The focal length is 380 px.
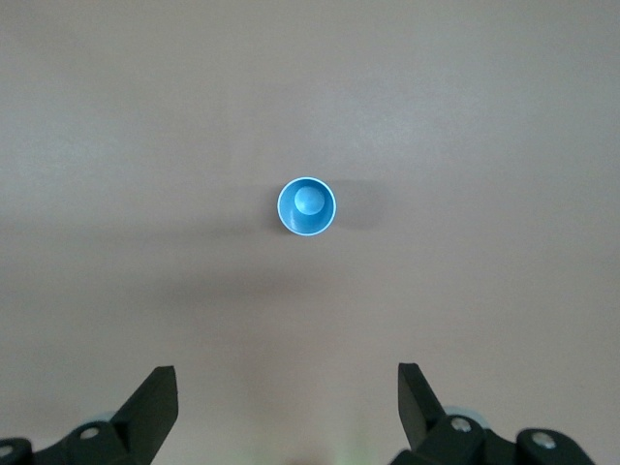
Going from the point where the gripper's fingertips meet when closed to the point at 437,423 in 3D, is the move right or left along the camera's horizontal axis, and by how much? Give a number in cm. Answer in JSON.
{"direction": "right", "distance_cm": 4.8}

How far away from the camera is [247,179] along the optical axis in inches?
23.54

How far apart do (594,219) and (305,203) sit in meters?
0.45

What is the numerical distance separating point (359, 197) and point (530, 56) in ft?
1.05

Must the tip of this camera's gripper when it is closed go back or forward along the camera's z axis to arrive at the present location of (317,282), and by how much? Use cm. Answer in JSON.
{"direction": "forward", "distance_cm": 46.0}

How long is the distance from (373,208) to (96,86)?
18.74 inches

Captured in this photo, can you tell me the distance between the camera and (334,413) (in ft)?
2.19

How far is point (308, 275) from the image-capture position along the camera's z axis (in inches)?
24.49

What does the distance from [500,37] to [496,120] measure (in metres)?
0.12

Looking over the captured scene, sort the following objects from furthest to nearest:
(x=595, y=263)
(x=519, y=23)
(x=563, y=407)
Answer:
1. (x=563, y=407)
2. (x=595, y=263)
3. (x=519, y=23)

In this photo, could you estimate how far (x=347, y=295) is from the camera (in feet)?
2.05

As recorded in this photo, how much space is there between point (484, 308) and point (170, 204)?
0.55 meters

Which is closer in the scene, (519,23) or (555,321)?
(519,23)

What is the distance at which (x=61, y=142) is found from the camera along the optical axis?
60.1 centimetres

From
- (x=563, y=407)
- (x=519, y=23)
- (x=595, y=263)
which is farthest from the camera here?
(x=563, y=407)

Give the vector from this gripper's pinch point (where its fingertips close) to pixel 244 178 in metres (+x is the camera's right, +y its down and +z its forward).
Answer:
(-0.097, -0.148, 0.434)

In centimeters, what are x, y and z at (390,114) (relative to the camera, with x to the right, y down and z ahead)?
(11.9, -18.1, 56.9)

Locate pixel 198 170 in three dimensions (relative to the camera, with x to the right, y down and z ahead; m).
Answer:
(-0.183, -0.101, 0.599)

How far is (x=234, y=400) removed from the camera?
67.1 cm

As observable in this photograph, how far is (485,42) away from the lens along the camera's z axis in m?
0.54

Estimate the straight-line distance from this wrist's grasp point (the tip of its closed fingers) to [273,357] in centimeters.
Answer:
51.6

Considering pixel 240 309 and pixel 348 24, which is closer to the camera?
pixel 348 24

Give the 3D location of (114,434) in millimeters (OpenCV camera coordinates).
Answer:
(-56, 57, 105)

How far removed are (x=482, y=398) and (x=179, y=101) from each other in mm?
708

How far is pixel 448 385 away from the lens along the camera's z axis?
64.5cm

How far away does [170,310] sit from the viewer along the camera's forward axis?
645 mm

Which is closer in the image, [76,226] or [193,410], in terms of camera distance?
[76,226]
